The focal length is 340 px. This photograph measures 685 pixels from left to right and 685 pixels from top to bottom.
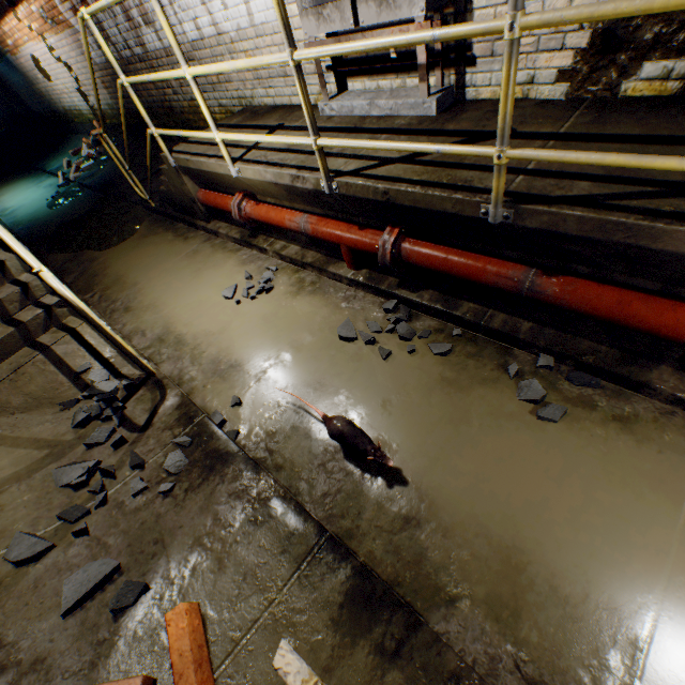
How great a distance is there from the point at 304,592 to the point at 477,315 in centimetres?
198

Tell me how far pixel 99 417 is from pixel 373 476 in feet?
7.00

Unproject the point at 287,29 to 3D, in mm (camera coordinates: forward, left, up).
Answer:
(1875, 302, 1714)

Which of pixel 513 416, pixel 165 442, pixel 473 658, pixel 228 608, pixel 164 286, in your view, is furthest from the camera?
pixel 164 286

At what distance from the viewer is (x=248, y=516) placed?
1.91 meters

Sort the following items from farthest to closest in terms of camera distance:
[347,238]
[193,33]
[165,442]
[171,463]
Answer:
[193,33], [347,238], [165,442], [171,463]

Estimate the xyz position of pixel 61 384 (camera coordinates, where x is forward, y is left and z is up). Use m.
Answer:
(2.81, 2.31, -0.35)

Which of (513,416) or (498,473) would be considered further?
(513,416)

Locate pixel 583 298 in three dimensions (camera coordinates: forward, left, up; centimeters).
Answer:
(188, -133, 24)

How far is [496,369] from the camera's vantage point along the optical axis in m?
2.29

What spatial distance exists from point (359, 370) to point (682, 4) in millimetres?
2145

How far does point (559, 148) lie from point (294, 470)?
251 cm

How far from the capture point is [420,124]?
2.75m

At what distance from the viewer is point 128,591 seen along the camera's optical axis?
1660mm

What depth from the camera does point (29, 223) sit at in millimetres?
6926

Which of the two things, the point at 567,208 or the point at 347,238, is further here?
the point at 347,238

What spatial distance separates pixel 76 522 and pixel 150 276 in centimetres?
307

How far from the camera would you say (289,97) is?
4.04 meters

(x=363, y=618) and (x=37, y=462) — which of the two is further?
(x=37, y=462)

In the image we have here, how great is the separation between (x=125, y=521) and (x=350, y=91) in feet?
13.3

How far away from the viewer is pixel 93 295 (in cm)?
429

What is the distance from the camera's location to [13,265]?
3078 mm

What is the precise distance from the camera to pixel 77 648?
1.51 m
